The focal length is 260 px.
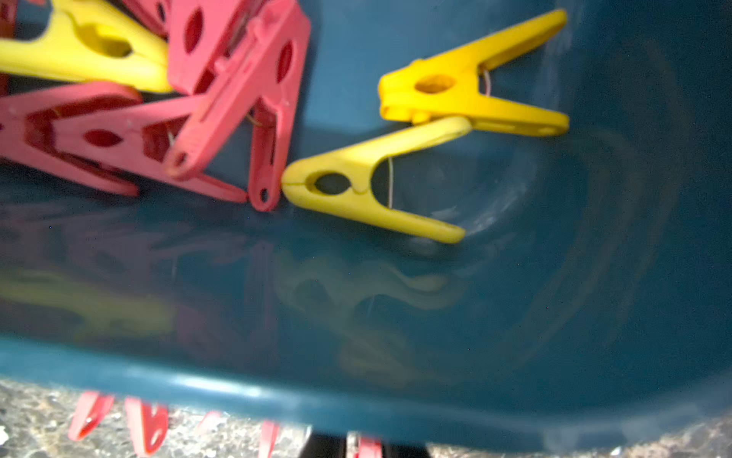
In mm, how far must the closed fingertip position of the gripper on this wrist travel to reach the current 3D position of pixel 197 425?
78

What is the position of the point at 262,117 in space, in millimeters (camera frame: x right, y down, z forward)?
(-31, -35, 81)

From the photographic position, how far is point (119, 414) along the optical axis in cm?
11.0

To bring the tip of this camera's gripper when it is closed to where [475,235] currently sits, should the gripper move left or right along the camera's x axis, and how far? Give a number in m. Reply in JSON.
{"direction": "right", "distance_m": 0.037}

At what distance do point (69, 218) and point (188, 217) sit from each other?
2.5 cm

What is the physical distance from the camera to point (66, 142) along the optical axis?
0.078 meters

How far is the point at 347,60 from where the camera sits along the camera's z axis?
0.281ft

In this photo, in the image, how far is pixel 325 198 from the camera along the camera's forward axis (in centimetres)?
8.0

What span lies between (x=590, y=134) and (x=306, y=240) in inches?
3.38

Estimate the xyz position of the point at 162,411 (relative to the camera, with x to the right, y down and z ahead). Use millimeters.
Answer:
(-83, 68, 106)

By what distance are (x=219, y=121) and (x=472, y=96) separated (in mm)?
71

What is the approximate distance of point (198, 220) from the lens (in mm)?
79

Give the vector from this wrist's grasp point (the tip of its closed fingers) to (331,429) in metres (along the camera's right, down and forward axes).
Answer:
(-0.004, -0.029, -0.064)

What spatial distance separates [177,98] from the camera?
0.273ft

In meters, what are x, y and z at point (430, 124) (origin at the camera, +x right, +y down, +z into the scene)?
(0.020, -0.030, 0.075)

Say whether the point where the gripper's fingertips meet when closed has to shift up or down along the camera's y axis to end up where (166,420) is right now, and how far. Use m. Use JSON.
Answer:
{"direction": "down", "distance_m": 0.022}

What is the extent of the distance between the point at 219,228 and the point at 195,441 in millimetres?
97

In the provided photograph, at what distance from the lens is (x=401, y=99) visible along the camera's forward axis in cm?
7.6

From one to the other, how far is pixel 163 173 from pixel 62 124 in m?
0.032

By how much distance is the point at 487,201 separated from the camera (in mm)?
88

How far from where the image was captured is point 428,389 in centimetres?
3.5

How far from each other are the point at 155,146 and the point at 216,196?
0.075ft
